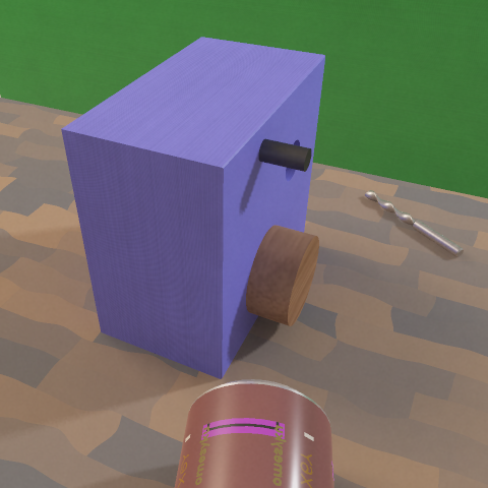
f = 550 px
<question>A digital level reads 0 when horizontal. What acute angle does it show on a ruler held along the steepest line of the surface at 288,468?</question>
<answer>21 degrees</answer>
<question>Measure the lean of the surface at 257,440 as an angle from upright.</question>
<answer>89 degrees</answer>
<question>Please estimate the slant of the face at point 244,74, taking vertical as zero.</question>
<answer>90 degrees</answer>
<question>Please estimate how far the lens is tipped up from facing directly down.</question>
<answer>52 degrees</answer>
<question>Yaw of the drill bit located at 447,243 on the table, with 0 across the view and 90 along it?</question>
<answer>56 degrees</answer>
